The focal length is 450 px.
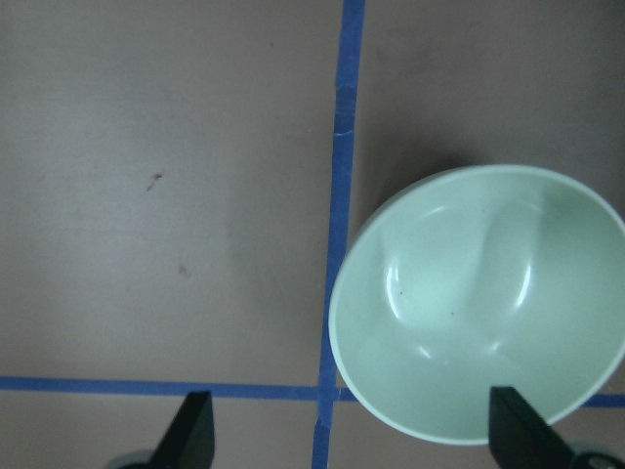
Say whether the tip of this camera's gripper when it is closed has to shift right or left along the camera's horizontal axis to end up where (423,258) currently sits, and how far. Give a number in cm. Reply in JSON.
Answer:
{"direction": "right", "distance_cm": 4.6}

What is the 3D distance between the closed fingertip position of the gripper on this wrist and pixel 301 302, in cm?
9.8

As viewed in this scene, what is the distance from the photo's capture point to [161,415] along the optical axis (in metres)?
0.278

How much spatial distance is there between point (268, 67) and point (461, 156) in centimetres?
10.5

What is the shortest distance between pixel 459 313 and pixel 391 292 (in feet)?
0.133

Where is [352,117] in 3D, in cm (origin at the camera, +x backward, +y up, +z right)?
(-22.1, 5.7, 1.8)

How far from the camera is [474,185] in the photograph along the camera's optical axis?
0.219 m

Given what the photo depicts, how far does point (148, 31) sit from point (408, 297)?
0.184 meters

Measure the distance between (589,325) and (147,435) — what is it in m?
0.257

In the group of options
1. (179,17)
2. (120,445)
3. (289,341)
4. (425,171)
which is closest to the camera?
(179,17)

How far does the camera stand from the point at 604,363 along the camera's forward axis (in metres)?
0.207

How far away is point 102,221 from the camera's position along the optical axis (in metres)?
0.237

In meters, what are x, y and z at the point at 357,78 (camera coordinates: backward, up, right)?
(-0.216, 0.074, 0.021)

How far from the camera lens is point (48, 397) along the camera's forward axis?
0.273 meters

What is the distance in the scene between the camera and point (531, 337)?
23.6cm

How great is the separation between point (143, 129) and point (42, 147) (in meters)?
0.052

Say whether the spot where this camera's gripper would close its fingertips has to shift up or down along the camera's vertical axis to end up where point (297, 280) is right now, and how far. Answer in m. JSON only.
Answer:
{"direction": "up", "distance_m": 0.032}

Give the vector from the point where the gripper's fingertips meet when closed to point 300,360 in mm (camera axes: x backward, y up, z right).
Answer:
(-106, -16, -20)

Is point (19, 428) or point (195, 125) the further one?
point (19, 428)

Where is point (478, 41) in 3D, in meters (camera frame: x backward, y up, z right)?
(-0.211, 0.090, 0.076)

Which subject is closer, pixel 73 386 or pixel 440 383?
pixel 440 383

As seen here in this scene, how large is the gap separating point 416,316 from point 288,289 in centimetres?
7.2

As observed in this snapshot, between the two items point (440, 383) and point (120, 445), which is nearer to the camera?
point (440, 383)

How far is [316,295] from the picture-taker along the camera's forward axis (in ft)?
0.829

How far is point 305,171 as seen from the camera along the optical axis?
0.754ft

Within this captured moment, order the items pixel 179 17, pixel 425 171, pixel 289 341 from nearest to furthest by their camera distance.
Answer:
pixel 179 17, pixel 425 171, pixel 289 341

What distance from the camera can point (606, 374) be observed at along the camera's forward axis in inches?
8.08
